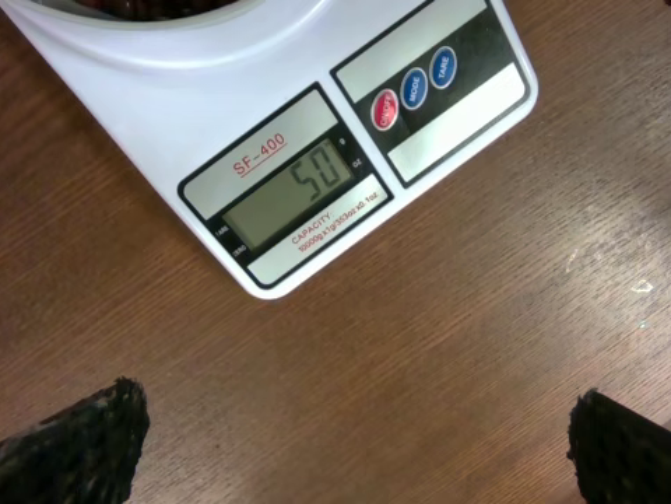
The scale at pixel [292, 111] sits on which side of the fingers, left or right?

left

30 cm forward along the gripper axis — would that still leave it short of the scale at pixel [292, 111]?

no

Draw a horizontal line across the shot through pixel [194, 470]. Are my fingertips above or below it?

above

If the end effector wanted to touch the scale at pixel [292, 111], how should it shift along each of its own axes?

left by 2.8 cm, up by 4.5 cm and forward by 10.9 cm

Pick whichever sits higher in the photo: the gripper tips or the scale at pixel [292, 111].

the scale at pixel [292, 111]

